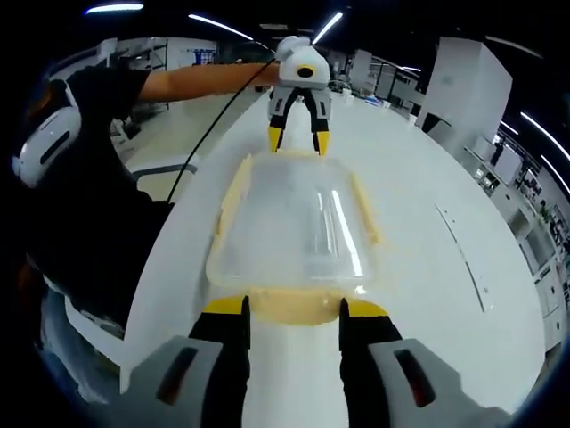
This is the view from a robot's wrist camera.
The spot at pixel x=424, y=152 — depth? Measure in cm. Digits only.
69.4
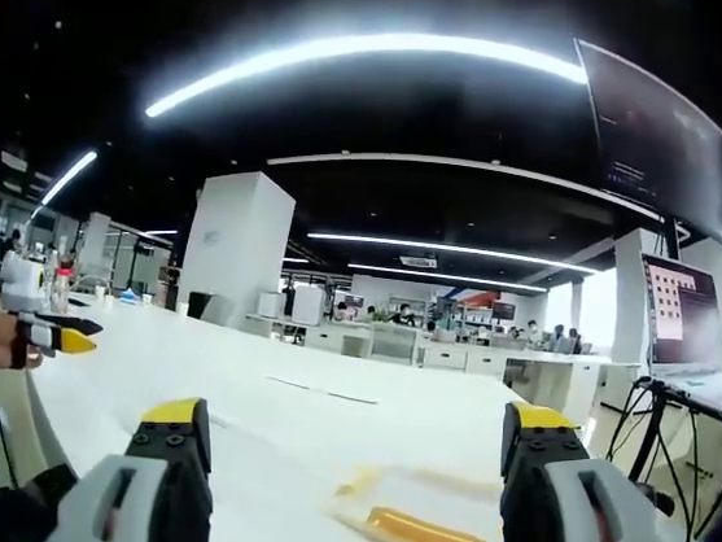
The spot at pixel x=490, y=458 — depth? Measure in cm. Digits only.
32.6
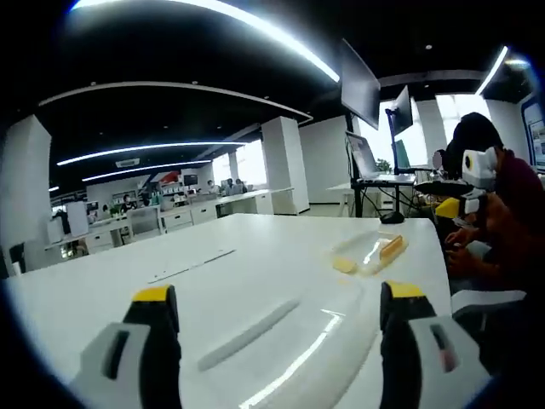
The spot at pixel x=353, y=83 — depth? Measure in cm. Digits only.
62.4
